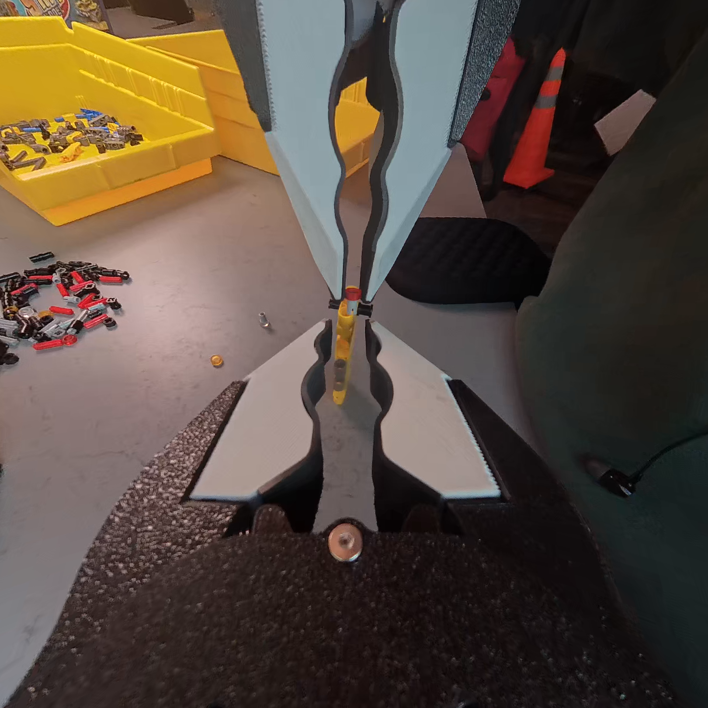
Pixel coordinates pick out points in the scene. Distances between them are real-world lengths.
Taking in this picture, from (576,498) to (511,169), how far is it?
8.631 ft

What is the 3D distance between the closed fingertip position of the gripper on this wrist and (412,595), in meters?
0.119

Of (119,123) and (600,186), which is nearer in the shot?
(600,186)

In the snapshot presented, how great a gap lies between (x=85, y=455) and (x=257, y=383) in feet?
0.519

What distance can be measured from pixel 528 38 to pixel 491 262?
0.176 meters

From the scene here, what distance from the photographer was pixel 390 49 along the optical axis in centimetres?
9.0

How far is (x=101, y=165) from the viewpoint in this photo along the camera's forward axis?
28.3 centimetres

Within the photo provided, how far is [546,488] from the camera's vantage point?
6.5 cm

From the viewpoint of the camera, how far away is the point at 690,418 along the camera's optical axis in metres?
0.140

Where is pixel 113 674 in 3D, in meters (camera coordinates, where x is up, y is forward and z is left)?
(-0.042, 0.038, 0.031)

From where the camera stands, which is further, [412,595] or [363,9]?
[363,9]

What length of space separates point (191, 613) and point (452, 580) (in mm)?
40

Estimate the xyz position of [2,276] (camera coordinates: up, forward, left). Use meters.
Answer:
(0.063, 0.244, 0.289)

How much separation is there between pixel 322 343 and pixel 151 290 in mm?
221

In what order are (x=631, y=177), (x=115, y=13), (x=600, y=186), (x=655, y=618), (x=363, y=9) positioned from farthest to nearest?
(x=115, y=13), (x=600, y=186), (x=631, y=177), (x=655, y=618), (x=363, y=9)

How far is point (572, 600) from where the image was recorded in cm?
4.9

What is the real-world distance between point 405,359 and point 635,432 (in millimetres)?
150

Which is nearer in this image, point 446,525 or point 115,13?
point 446,525

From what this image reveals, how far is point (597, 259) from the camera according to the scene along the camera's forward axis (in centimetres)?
20.6

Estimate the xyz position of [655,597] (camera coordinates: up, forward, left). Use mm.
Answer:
(-113, 138, -140)

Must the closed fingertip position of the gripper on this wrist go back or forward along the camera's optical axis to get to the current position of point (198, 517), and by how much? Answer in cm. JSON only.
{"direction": "back", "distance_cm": 9.3}

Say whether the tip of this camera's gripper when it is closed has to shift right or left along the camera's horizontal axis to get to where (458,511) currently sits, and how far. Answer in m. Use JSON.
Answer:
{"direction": "right", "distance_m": 0.021}

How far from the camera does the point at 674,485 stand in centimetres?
14.1

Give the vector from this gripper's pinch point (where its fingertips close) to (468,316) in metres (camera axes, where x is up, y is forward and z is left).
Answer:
(0.020, 0.125, -0.107)

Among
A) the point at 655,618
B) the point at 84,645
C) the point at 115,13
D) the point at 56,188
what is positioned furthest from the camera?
the point at 115,13

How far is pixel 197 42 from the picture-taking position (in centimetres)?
42.0

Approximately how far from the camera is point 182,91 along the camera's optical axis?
34.2 cm
